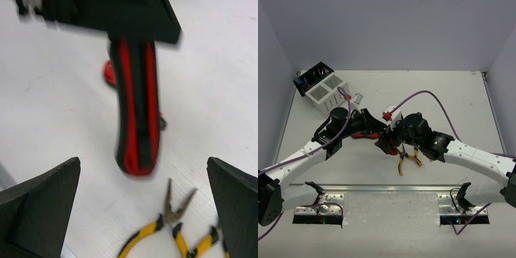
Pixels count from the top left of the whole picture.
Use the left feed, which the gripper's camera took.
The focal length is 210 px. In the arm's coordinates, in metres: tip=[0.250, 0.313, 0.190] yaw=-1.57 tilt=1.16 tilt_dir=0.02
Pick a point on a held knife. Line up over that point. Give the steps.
Held knife: at (135, 107)
Spot straight below the gripper: (145, 172)
Error right in the image: about -0.005 m
Error up in the image: about 0.043 m
Image right, in the arm's axes = (cos(yaw), sin(yaw)) = (cos(-1.57), sin(-1.57)) = (0.001, -1.000)
Image up, in the arm's axes = (-sin(yaw), cos(yaw)) = (1.000, 0.001)
Move = error right * image right + error up * image up = -0.005 * (0.001, -1.000) + 0.043 * (1.000, 0.001) = (0.043, 0.005) m
New position = tip + move = (0.250, 0.313) + (0.043, 0.005) = (0.293, 0.318) m
Length of the move = sqrt(0.043^2 + 0.005^2) = 0.043 m
Lined up before the move (within 0.02 m)? 0.043 >= 0.02, so no
